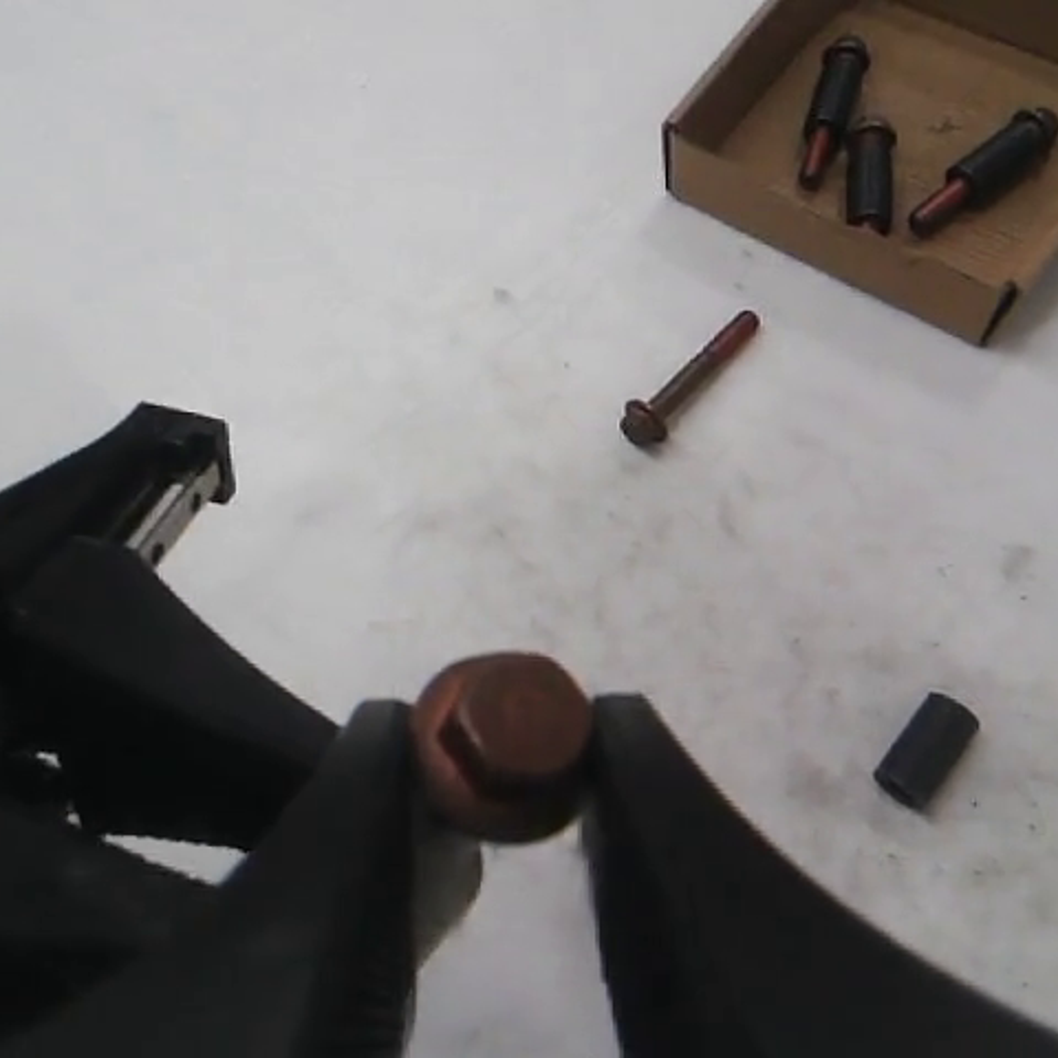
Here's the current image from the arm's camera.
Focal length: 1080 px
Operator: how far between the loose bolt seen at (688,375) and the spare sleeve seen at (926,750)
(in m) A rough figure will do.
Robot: The Euclidean distance from the loose bolt to the spare sleeve measures 0.16 meters.
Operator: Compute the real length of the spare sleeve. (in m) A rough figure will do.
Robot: Physically, the spare sleeve is about 0.04 meters in length.
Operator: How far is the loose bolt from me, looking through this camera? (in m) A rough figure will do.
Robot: The loose bolt is at a depth of 0.42 meters.
